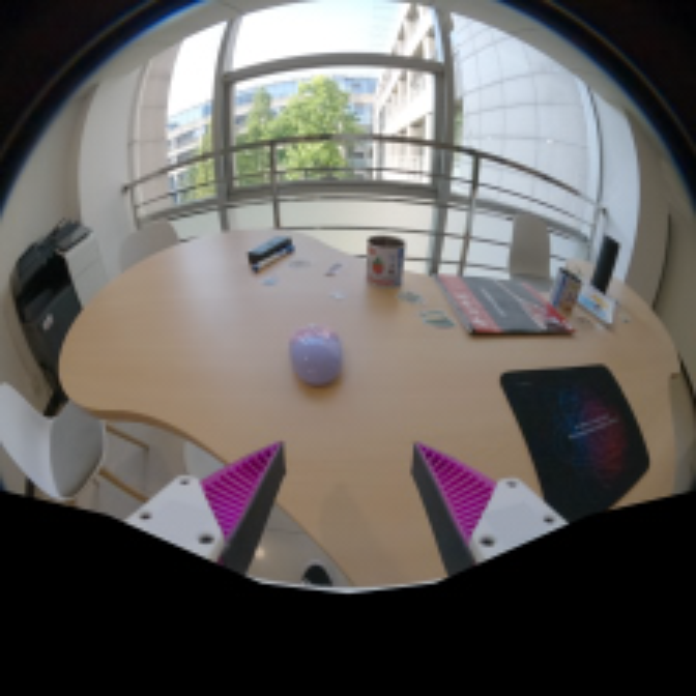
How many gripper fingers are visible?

Two gripper fingers are visible.

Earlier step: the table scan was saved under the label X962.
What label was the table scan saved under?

The table scan was saved under the label X962.

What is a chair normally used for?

It is used for sitting on.

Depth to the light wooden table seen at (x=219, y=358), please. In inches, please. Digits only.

13.9

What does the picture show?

A gripper faces a wooden table holding a rounded lavender object, a can-like container, a dark mat and other small items, with large windows behind.

